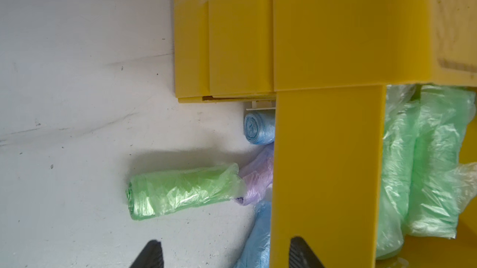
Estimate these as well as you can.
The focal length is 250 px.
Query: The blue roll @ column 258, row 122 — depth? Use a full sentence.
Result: In camera coordinates, the blue roll @ column 258, row 122 has a depth of 29.7 cm.
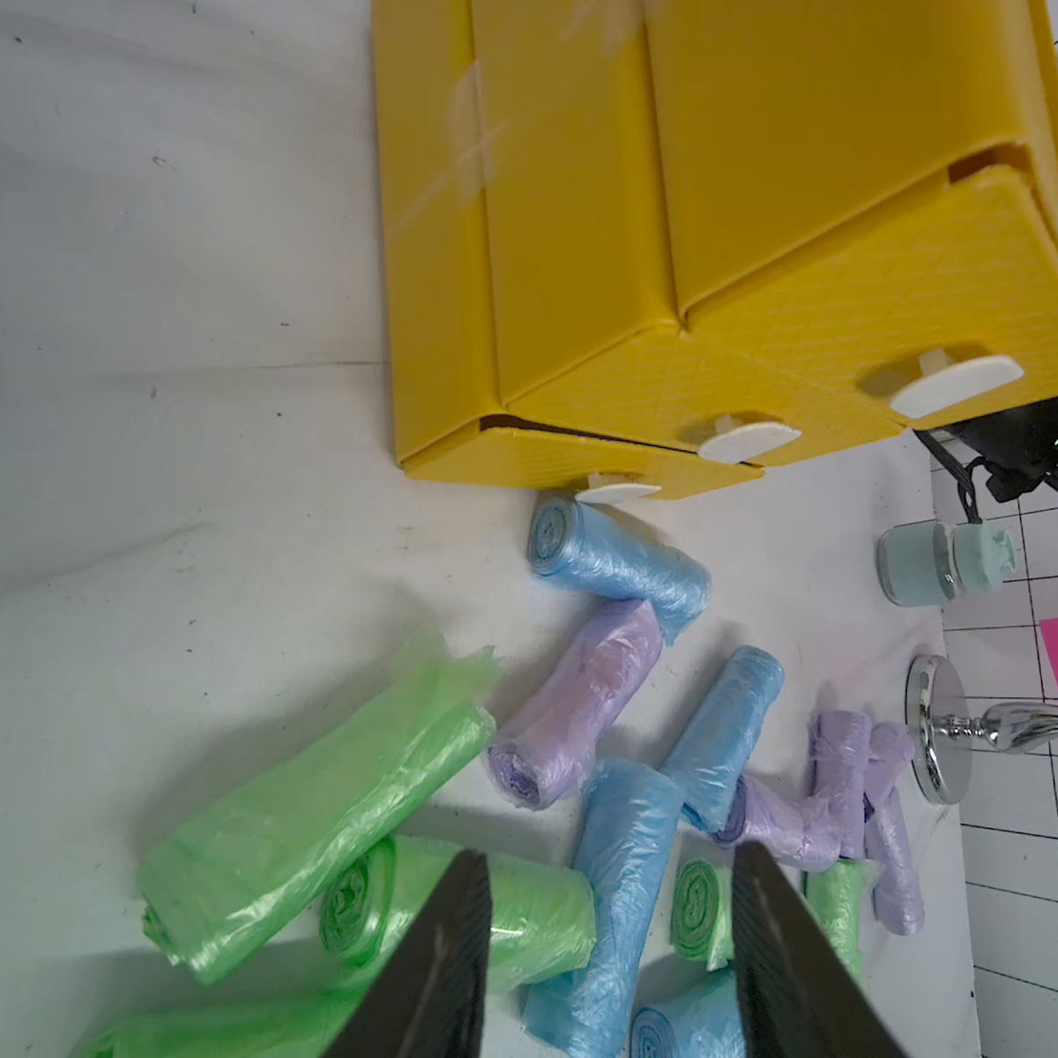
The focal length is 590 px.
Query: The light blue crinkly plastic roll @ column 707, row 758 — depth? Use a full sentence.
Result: In camera coordinates, the light blue crinkly plastic roll @ column 707, row 758 has a depth of 32.9 cm.
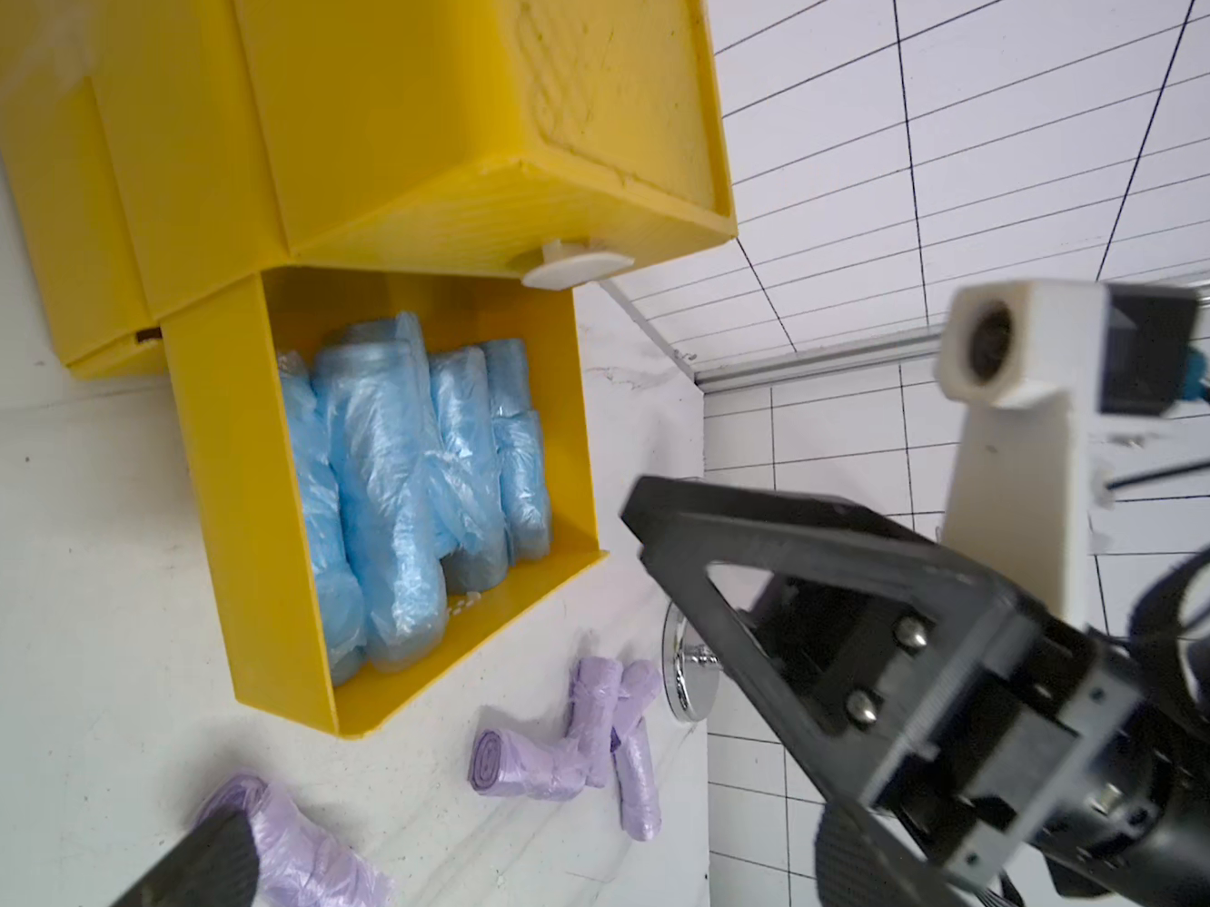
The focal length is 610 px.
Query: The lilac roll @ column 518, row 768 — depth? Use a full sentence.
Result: In camera coordinates, the lilac roll @ column 518, row 768 has a depth of 42.0 cm.
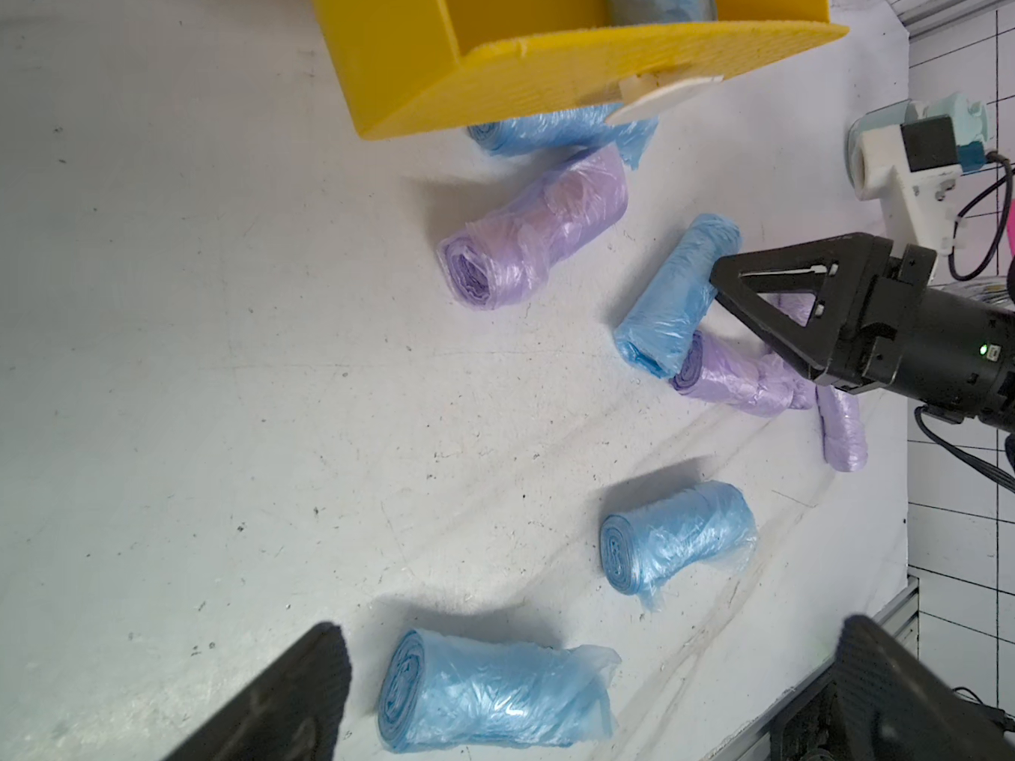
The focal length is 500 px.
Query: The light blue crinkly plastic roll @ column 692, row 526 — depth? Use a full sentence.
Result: In camera coordinates, the light blue crinkly plastic roll @ column 692, row 526 has a depth of 30.0 cm.
